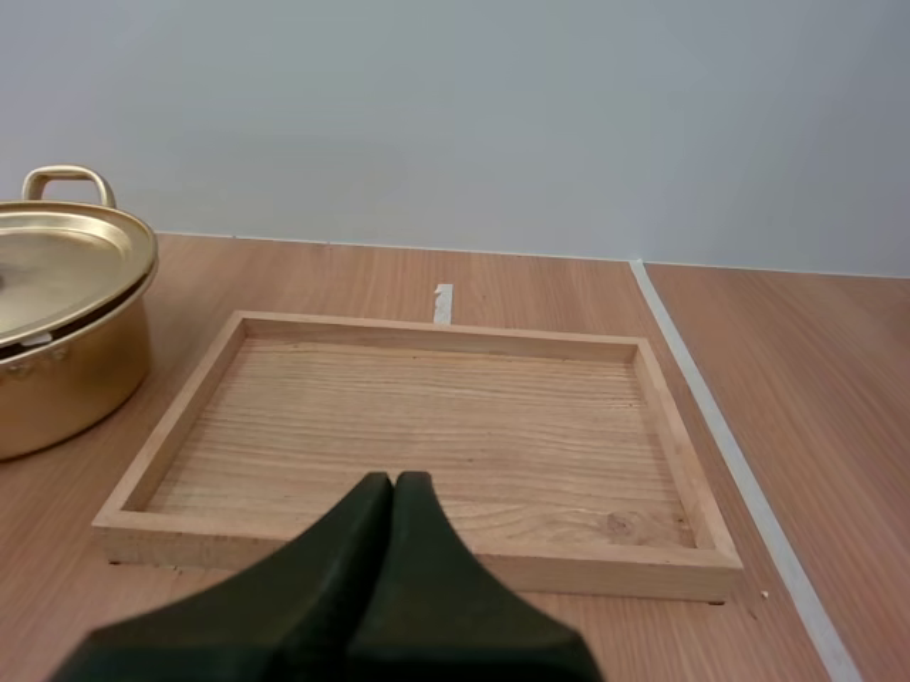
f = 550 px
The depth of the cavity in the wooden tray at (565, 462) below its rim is 1.6 cm.
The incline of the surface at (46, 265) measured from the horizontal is 9 deg.
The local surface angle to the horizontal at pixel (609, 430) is 0 deg.
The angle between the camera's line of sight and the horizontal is 36 deg.
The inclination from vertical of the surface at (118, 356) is 13 deg.
